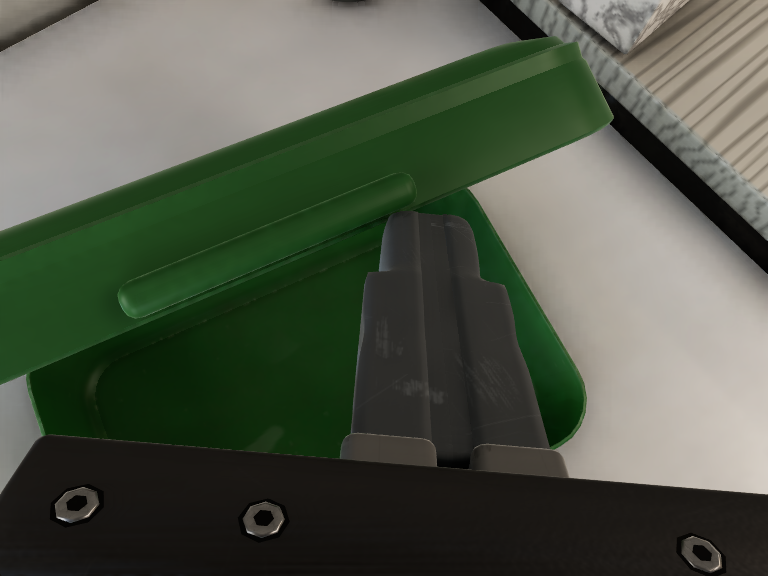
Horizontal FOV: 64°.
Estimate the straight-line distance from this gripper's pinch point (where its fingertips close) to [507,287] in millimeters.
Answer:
146

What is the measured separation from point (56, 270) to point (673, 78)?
32.8cm

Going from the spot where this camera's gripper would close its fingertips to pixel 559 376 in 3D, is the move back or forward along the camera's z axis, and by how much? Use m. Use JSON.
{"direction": "forward", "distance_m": 0.125}

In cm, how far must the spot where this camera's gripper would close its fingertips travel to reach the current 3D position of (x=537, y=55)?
6.0

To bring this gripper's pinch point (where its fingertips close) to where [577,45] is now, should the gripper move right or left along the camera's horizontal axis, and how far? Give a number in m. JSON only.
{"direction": "right", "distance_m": 0.042}

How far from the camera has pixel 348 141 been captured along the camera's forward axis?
0.145 meters

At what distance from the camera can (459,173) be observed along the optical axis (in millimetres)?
151

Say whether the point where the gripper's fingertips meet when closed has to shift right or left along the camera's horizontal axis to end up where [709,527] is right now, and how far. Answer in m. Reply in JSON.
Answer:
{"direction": "right", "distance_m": 0.024}

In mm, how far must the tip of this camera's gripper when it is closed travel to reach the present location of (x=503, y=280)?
147

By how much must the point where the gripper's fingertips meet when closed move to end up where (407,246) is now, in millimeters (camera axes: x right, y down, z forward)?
(-5, -3, -24)

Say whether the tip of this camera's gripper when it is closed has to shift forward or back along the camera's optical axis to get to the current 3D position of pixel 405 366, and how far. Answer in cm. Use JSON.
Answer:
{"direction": "back", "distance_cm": 5.7}

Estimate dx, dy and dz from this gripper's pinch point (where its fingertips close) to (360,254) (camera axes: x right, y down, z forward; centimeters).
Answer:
(-2.2, -1.1, 16.7)

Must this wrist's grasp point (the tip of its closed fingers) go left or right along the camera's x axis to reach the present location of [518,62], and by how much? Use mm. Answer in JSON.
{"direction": "right", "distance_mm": 24}

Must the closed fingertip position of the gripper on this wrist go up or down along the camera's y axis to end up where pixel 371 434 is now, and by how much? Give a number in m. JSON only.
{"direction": "down", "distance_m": 0.026}

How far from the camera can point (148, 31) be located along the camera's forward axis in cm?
36.2

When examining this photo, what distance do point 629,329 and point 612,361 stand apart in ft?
0.067

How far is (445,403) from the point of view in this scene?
9.1cm

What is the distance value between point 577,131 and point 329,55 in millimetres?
243

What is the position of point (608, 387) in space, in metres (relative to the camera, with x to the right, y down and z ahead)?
(0.112, 0.050, 0.309)

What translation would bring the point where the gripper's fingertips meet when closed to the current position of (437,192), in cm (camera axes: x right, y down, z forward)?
(0.4, -1.7, -0.3)
